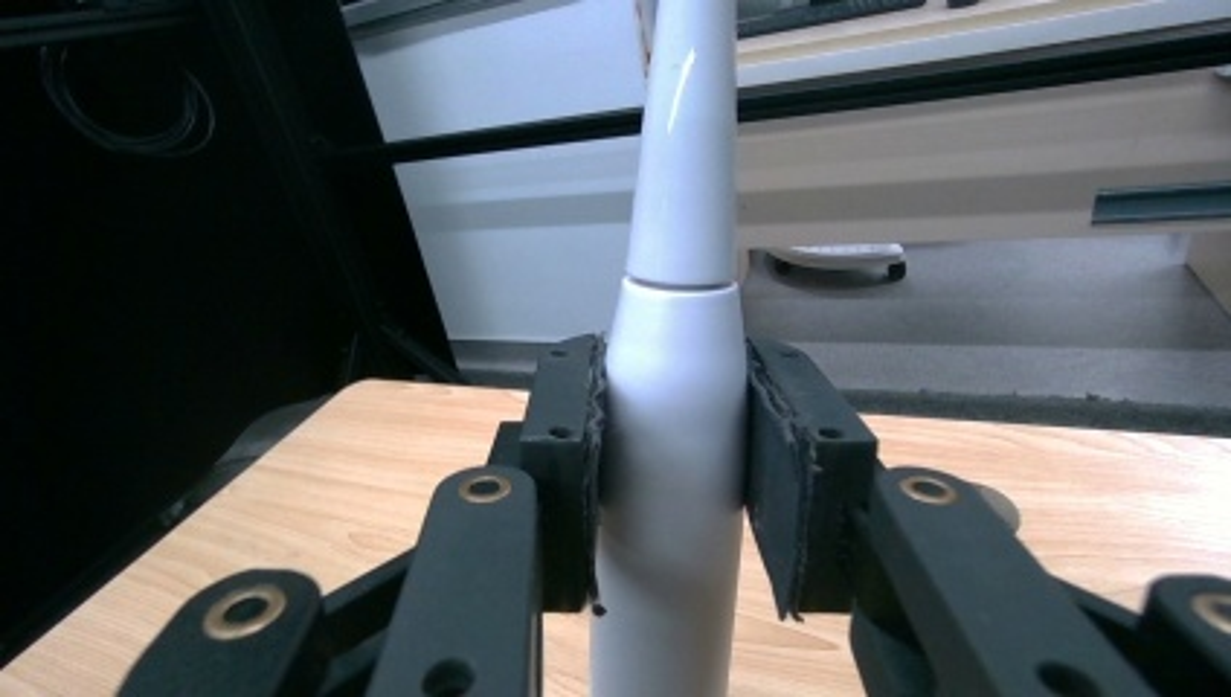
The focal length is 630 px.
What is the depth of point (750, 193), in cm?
133.0
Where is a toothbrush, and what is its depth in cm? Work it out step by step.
Location: (669, 422)
Opposite edges: (609, 345), (745, 353)
Size in the image = √((745 − 609)² + (353 − 345)²) = 136 px
Real size ≈ 2.0 cm
Depth = focal length × real size / size in the image = 630 × 2.0 / 136 = 9.3 cm
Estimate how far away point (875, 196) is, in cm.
124.8
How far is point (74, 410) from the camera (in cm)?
100.6
